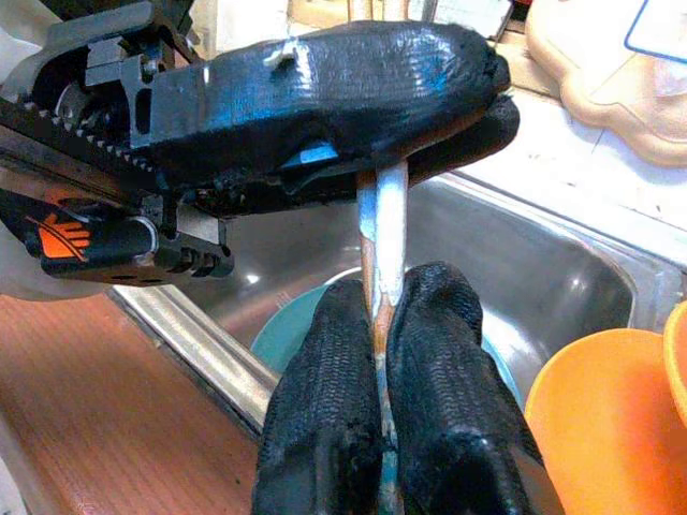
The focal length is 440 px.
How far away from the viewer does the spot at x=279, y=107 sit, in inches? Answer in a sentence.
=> The camera is separated from the spot at x=279, y=107 by 2.9 in.
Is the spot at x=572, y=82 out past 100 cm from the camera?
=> No.
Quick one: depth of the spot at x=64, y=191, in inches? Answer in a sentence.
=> In camera coordinates, the spot at x=64, y=191 has a depth of 3.2 in.
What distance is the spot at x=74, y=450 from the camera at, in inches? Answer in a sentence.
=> The spot at x=74, y=450 lies at roughly 7.1 in from the camera.
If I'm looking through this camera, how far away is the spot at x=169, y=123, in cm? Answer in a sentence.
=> From where the picture was taken, the spot at x=169, y=123 is about 7.9 cm away.
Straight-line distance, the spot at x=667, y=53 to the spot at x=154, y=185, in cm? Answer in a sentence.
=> The estimated distance from the spot at x=154, y=185 to the spot at x=667, y=53 is 48.5 cm.
